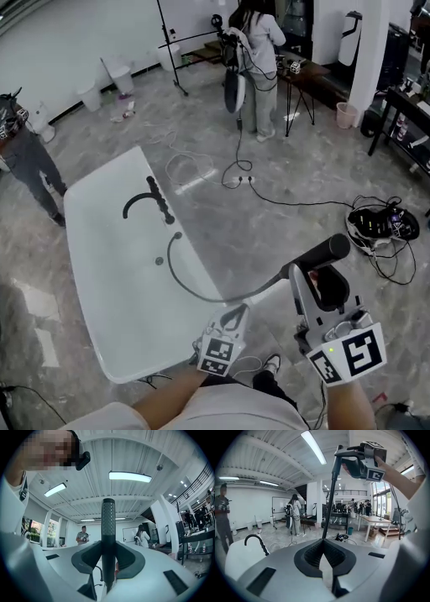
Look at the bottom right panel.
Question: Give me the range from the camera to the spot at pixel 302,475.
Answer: 234.8 cm

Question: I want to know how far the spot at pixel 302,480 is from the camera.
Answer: 281.2 cm

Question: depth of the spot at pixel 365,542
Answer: 123.9 cm

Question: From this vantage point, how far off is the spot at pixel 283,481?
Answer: 238.4 cm

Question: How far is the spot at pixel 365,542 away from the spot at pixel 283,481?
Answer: 500.4 cm

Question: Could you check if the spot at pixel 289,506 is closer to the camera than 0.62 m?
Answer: no

